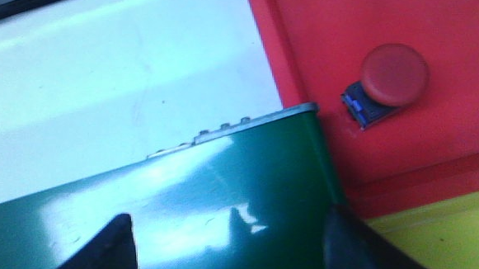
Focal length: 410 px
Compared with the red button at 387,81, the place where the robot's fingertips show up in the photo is lower.
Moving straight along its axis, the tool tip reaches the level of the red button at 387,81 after 13.4 centimeters.
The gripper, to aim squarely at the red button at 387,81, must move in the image up.
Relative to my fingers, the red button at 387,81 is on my right.
